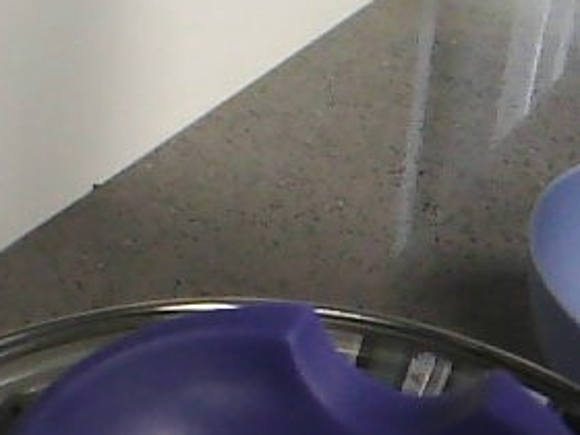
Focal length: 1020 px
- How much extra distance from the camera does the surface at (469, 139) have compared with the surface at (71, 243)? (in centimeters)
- It's 8.7 centimetres deeper.
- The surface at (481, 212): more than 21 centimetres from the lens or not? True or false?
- True
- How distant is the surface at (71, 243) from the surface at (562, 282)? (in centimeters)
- Around 20.5 centimetres, point to point.
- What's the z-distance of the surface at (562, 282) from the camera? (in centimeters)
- Roughly 39.6 centimetres.
